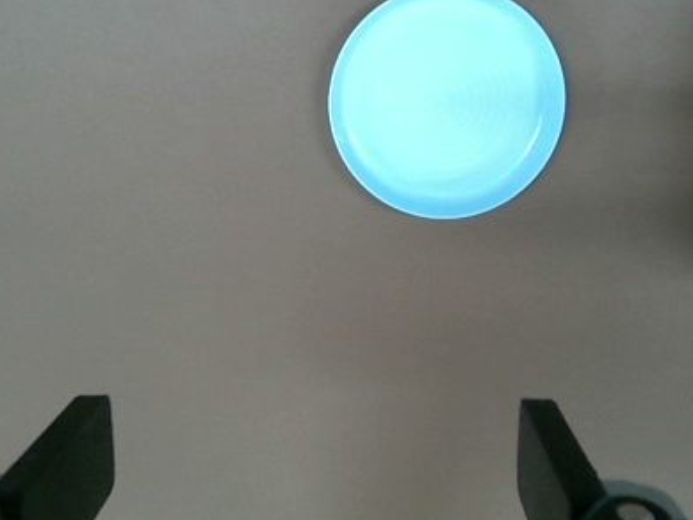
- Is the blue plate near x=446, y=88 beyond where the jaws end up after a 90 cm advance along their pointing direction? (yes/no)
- no
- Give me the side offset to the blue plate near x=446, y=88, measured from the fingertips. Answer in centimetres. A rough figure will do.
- Approximately 8 cm to the right.
